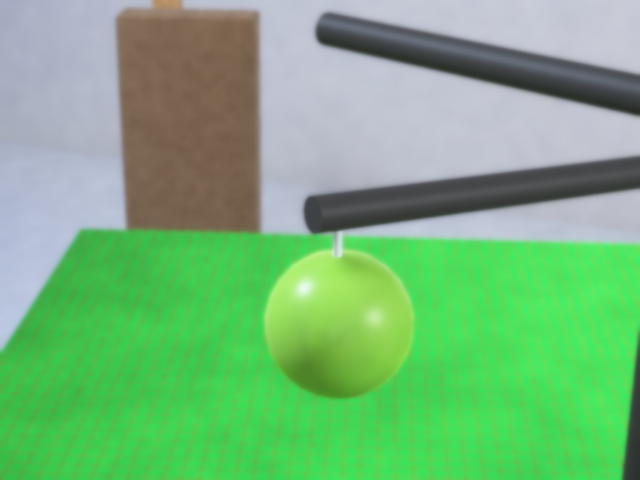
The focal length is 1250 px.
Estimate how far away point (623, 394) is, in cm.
73.5
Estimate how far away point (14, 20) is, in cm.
404.1
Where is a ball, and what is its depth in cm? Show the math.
Location: (339, 324)
Edge pixels: (265, 324), (413, 324)
Apparent size = 413 - 265 = 148 px
True size ≈ 4.1 cm
Distance = focal length · true size / apparent size = 1250 · 4.1 / 148 = 34.6 cm
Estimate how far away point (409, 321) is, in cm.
34.9
